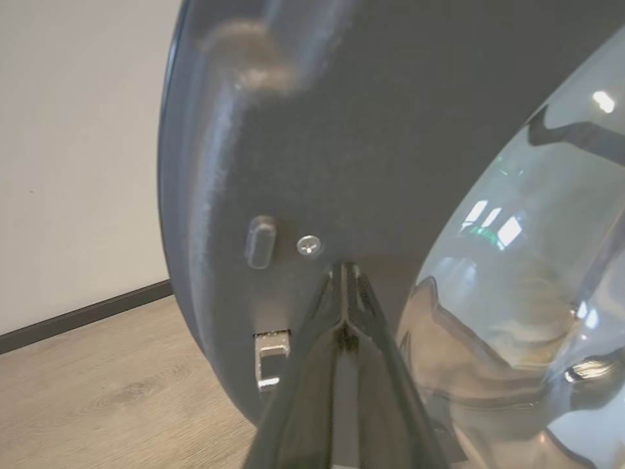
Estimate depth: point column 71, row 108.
The depth of point column 71, row 108 is 51.3 cm.
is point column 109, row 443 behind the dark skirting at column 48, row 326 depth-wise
Nope
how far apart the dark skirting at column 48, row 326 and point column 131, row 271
The straight-line distance between the dark skirting at column 48, row 326 and point column 131, row 271 is 18.0 cm.
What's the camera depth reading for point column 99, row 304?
The image puts point column 99, row 304 at a depth of 72.0 cm.
